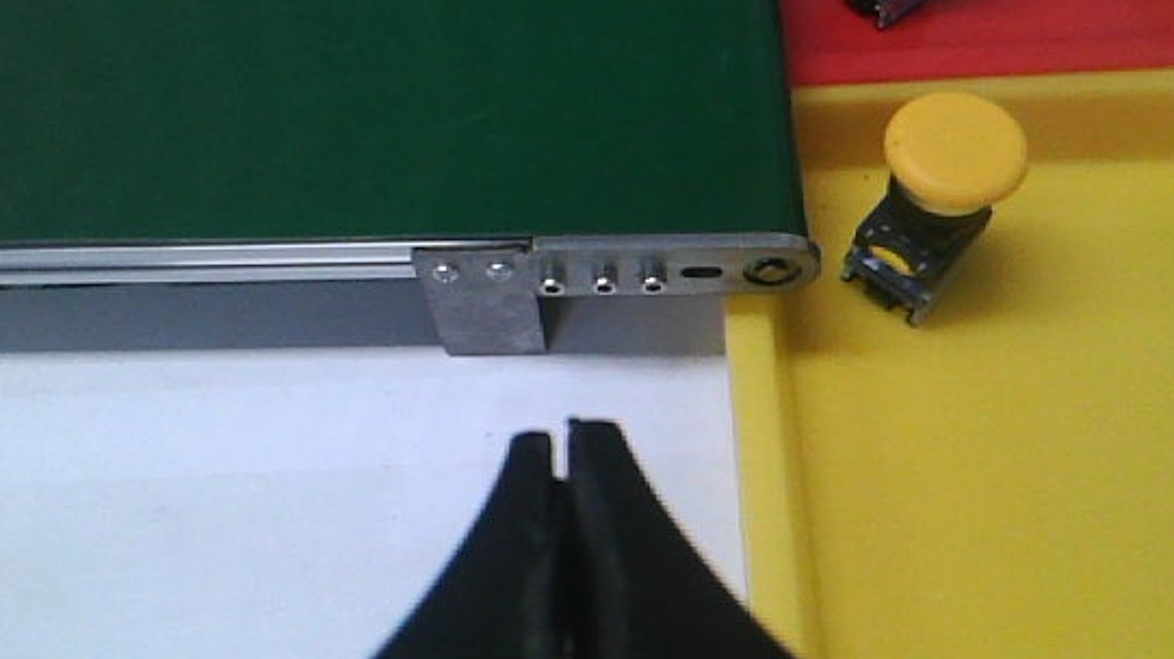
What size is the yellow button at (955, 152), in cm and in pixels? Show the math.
Physical size ≈ 3.6 cm
Opposite edges: (886, 152), (1025, 152)
Size in the image = 1025 - 886 = 139 px
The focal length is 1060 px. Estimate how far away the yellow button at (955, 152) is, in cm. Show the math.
Distance = focal length · physical size / size in the image = 1060 · 3.6 / 139 = 27.5 cm
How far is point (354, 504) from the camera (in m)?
0.333
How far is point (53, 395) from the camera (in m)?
0.357
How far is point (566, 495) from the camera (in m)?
0.096
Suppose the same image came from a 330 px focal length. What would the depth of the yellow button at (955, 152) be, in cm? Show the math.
Distance = focal length · physical size / size in the image = 330 · 3.6 / 139 = 8.5 cm
